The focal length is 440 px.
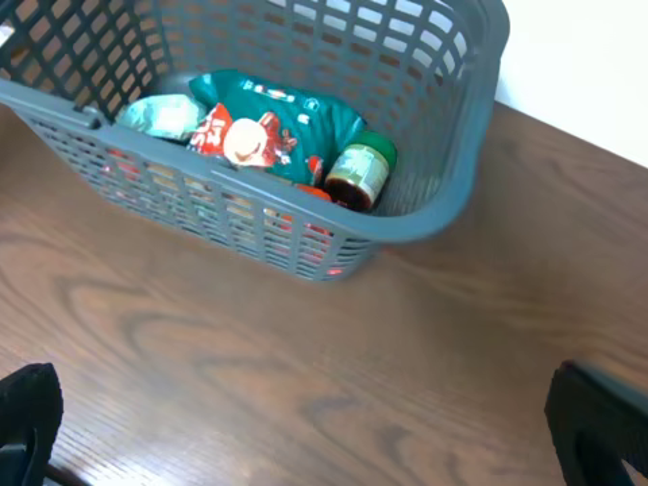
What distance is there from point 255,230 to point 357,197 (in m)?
0.153

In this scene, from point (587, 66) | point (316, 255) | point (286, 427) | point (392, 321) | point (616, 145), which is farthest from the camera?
point (616, 145)

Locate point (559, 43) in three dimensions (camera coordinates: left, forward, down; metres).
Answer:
(-0.327, 0.614, -0.277)

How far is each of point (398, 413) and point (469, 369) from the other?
0.348 ft

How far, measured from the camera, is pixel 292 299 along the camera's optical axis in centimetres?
56.1

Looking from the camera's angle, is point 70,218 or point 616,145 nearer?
point 70,218

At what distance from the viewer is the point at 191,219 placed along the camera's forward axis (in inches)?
19.38

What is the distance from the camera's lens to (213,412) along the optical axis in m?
0.497

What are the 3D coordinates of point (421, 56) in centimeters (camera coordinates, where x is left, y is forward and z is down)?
(-10.8, 48.7, -20.7)

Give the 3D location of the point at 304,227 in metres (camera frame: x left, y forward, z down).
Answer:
(0.016, 0.364, -0.013)

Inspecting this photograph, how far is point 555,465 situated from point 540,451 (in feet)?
0.067

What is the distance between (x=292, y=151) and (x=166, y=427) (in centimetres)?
34.7

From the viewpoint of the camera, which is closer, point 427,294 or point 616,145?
point 427,294

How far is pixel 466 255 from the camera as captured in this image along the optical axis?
2.006 ft

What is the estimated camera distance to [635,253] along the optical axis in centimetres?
64.2

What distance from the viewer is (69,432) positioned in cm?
47.2

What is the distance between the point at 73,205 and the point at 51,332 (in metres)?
0.173

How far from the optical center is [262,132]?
1.682 feet

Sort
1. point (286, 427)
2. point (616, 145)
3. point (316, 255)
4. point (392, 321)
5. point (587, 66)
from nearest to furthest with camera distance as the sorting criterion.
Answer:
point (316, 255)
point (286, 427)
point (392, 321)
point (587, 66)
point (616, 145)

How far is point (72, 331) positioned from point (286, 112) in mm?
370

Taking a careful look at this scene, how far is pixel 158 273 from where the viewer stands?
55.5 centimetres

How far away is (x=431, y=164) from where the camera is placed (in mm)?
401
